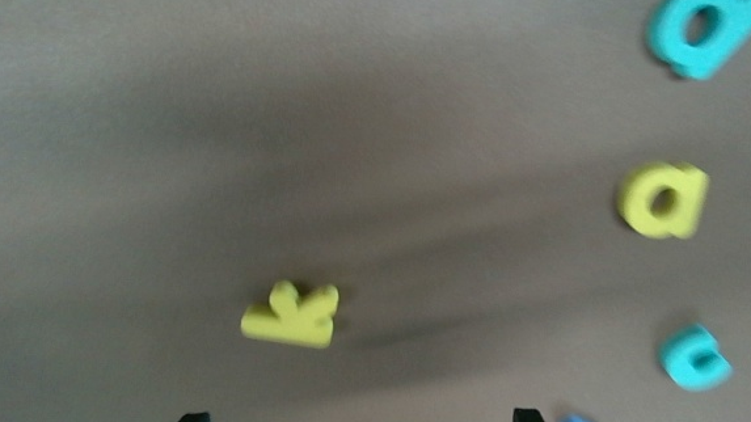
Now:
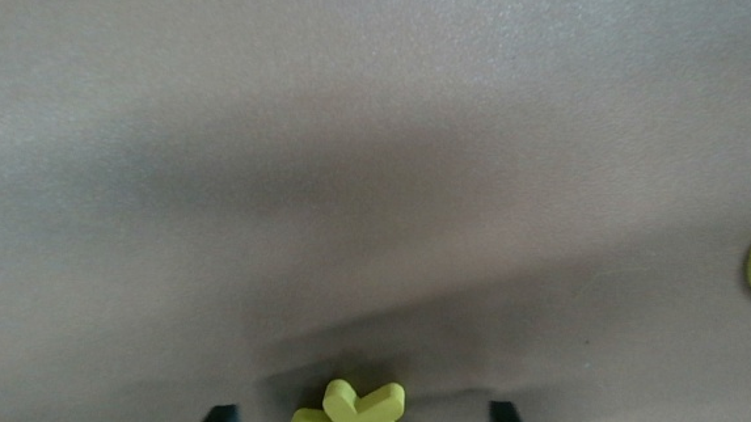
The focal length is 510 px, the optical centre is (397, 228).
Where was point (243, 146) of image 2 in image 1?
[201, 80]
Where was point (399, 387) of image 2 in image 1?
[334, 288]
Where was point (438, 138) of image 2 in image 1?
[366, 80]
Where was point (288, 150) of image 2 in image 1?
[240, 85]
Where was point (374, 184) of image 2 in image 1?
[312, 117]
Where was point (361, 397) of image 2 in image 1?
[301, 296]
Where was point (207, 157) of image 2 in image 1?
[170, 89]
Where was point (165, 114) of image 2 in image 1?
[133, 49]
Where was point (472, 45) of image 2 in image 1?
[395, 1]
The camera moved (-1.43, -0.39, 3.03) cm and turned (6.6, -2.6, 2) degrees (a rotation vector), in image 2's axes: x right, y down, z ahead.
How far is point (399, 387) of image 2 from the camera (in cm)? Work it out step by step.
Same point in image 1: (334, 288)
Lens distortion: small
With the camera's turn undone = (334, 288) rotated by (-6.6, 2.6, -2) degrees = (360, 350)
Disparity in x = 360 - 399 = -39 px
Pixels from centre = 360 - 397 = -37 px
Depth = (focal length * move right - pixels from centre * move ahead) / disparity = (510 * (-1.43) - (-37) * 3.03) / (-39) = (-729.3 - (-112.11)) / (-39) = -617.19 / (-39) = 15.8 cm
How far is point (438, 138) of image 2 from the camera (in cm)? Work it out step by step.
Same point in image 1: (366, 80)
Lens distortion: small
With the camera's turn undone = (366, 80) rotated by (-6.6, 2.6, -2) degrees = (386, 143)
Disparity in x = 386 - 438 = -52 px
Pixels from centre = 386 - 397 = -11 px
Depth = (focal length * move right - pixels from centre * move ahead) / disparity = (510 * (-1.43) - (-11) * 3.03) / (-52) = (-729.3 - (-33.33)) / (-52) = -695.97 / (-52) = 13.4 cm
